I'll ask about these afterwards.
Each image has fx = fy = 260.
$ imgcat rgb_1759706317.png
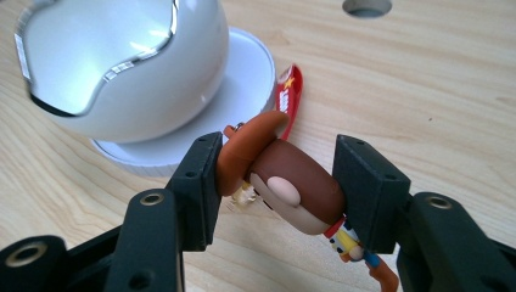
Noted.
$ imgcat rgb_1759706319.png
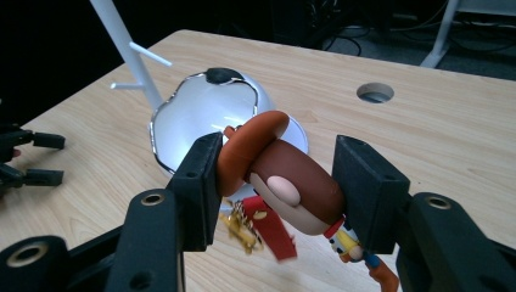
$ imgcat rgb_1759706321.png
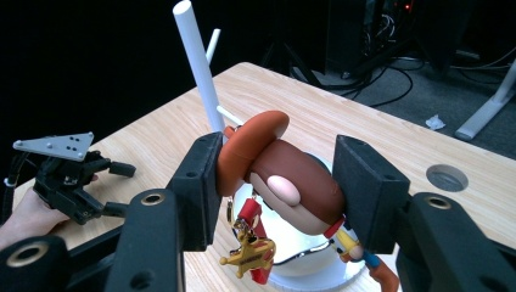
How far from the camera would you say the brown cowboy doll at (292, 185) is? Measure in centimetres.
9.1
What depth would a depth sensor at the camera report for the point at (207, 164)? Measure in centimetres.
8.4
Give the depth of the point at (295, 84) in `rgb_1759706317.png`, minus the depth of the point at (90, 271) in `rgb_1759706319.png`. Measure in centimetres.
15.2
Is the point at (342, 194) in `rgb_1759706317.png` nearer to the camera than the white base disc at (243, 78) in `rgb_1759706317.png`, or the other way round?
point at (342, 194) in `rgb_1759706317.png`
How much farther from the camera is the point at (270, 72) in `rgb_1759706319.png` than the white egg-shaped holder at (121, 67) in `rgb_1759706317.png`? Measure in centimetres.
34.1
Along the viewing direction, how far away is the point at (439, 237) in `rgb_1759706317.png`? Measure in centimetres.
5.8
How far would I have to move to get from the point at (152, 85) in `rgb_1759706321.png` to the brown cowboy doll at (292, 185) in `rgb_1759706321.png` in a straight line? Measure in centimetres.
97.3
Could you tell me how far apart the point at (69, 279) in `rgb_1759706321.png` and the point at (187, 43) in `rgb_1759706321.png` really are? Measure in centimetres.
25.6
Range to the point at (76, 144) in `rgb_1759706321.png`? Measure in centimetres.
35.4
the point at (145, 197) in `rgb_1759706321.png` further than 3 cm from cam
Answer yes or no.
Yes.
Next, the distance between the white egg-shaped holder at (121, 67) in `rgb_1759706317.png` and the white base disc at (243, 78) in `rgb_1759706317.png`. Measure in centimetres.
11.2
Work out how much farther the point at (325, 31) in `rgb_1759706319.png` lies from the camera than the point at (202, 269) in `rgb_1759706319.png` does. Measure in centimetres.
136.0
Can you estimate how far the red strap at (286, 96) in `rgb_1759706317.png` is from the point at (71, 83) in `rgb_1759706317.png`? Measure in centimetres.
16.1
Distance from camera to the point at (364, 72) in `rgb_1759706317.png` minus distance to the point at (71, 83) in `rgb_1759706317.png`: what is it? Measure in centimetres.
3.0
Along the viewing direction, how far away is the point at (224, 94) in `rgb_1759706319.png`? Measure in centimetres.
30.7
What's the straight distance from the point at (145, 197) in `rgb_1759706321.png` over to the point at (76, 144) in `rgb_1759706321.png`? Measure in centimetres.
35.7
